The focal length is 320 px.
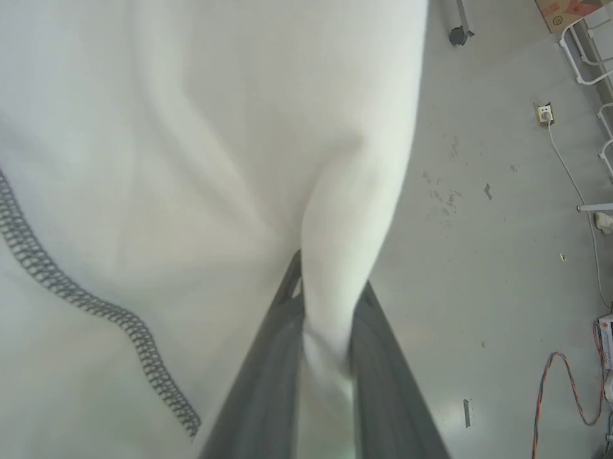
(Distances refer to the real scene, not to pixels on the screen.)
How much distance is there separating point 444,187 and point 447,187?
0.01 meters

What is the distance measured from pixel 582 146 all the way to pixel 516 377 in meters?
1.39

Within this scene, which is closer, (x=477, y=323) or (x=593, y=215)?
(x=477, y=323)

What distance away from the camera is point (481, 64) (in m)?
1.13

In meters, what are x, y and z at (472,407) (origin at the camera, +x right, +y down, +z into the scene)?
(0.420, 0.453, 0.781)

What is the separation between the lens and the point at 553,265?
1.16 m

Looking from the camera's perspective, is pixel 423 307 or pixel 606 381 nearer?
pixel 423 307

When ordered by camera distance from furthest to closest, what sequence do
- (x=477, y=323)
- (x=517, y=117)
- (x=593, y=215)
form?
(x=593, y=215) → (x=517, y=117) → (x=477, y=323)

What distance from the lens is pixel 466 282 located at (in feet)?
2.81

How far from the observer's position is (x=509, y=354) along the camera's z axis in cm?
91.2

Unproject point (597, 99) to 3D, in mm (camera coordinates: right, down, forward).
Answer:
(1886, -847, 1927)

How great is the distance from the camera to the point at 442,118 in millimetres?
932

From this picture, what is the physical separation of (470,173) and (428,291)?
0.43m

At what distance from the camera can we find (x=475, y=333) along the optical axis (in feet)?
2.75

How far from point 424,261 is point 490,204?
0.40 meters

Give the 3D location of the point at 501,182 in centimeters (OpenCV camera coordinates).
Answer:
(66.6, -16.2, 105.4)

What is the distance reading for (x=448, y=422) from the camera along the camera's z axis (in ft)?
2.39

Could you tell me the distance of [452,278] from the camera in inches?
32.43

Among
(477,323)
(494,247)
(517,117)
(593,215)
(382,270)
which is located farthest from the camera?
(593,215)

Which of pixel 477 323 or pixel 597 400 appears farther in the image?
pixel 597 400

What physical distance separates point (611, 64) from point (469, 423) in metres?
2.42

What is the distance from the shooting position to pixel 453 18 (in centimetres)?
108.3

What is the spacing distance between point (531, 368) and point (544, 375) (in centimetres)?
9.3
